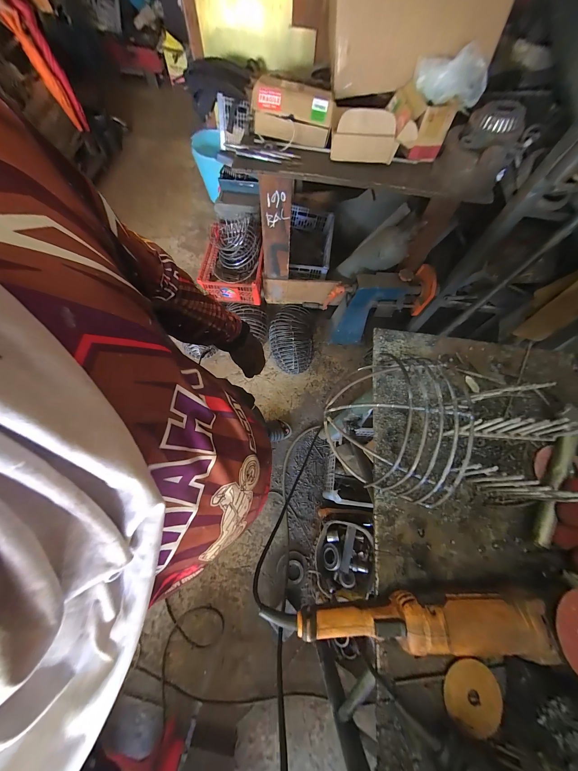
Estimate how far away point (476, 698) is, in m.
0.327
